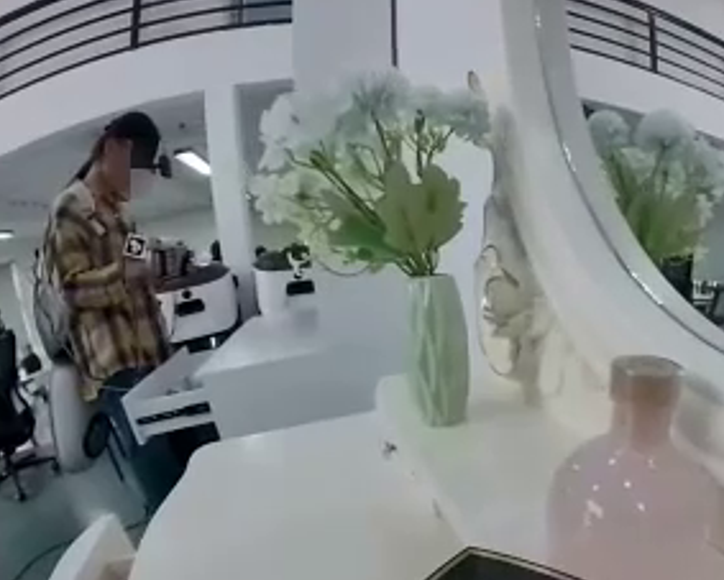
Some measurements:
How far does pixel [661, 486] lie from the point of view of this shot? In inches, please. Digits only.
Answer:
4.5
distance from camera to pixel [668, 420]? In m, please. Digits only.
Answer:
0.119
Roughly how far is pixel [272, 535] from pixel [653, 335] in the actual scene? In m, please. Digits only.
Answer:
0.380
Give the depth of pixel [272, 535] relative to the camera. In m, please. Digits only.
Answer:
0.345
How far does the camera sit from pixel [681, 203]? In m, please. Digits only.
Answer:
0.324
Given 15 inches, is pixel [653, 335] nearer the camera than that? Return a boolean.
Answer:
True
